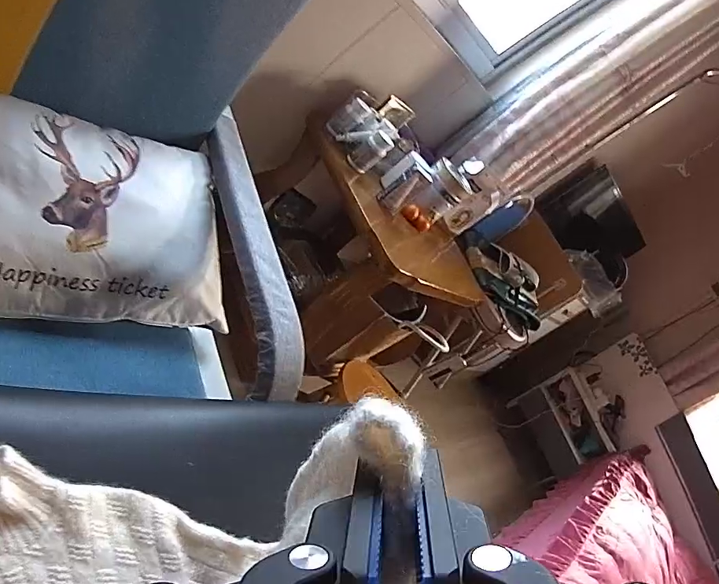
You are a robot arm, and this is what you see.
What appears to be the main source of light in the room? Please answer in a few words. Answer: Daylight from the windows
distance the surface at x=708, y=17 and the pink bed @ x=616, y=535 Answer: approx. 1688 millimetres
depth of the pink bed @ x=616, y=535 Answer: approx. 1232 millimetres
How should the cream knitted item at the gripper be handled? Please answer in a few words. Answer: Grip gently, avoiding snagged threads
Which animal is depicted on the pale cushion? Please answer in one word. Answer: Deer
